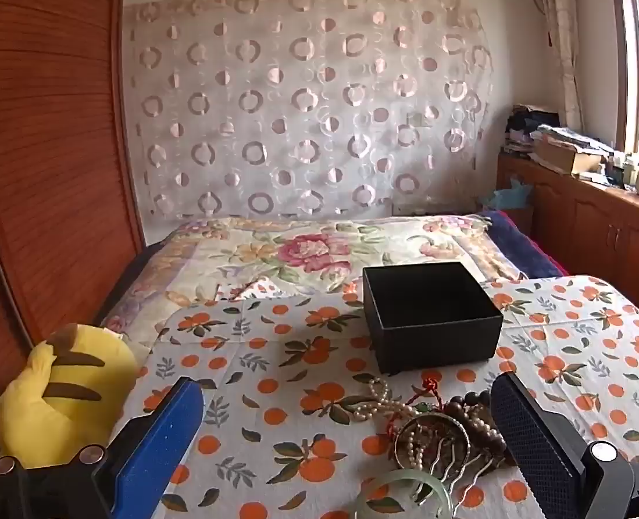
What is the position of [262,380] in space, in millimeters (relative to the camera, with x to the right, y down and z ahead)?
(-59, 122, 346)

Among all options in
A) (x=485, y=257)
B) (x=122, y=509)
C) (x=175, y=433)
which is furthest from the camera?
(x=485, y=257)

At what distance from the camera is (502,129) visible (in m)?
2.101

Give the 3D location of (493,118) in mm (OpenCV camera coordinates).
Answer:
(1149, -968, 2067)

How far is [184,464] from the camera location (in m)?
0.252

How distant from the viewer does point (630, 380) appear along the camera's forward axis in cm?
26.9

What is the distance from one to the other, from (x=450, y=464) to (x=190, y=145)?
224.3cm

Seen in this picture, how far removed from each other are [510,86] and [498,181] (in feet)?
2.275

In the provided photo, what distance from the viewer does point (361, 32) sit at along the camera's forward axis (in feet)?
6.054

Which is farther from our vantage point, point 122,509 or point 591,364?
point 591,364

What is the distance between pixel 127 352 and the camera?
0.558m

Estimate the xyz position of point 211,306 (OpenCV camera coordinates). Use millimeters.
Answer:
(-151, 64, 481)

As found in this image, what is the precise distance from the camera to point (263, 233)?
1.474 m

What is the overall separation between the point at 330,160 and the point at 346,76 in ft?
1.771

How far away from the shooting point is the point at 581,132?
1.714m

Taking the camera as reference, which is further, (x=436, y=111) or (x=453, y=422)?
(x=436, y=111)

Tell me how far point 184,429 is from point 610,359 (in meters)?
0.443

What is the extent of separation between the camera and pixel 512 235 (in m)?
1.324

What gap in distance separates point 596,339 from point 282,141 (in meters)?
2.030

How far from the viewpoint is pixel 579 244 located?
1463 millimetres

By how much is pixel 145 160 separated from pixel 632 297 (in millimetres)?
2792

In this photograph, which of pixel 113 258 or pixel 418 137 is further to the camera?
pixel 418 137

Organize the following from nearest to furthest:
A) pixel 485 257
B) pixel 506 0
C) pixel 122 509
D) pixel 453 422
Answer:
1. pixel 122 509
2. pixel 453 422
3. pixel 485 257
4. pixel 506 0
